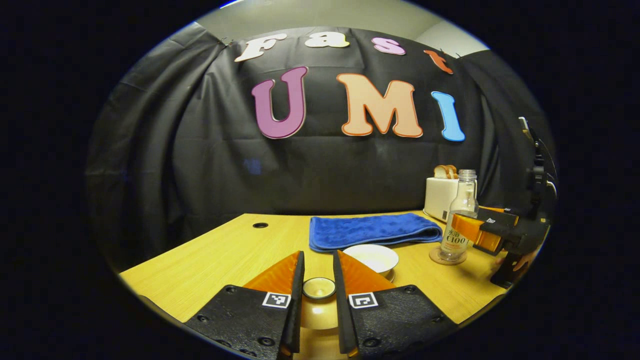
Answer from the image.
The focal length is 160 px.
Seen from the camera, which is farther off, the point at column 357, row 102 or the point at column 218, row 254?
The point at column 357, row 102 is further.

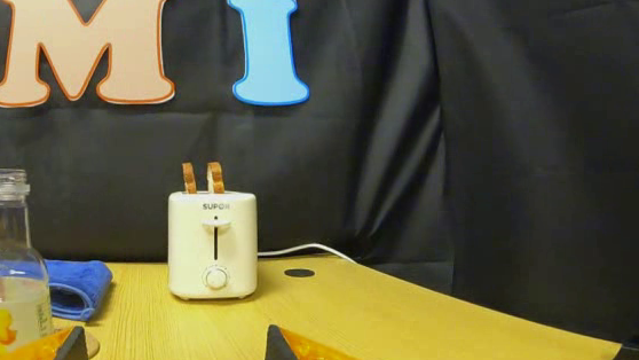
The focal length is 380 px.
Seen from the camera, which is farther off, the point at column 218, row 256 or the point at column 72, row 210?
The point at column 72, row 210 is further.

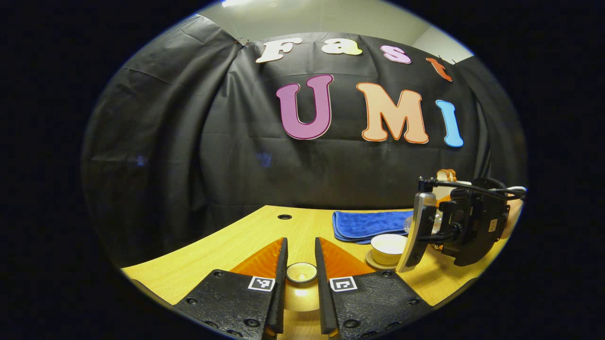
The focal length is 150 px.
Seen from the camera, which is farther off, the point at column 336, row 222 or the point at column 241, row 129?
The point at column 241, row 129 is further.

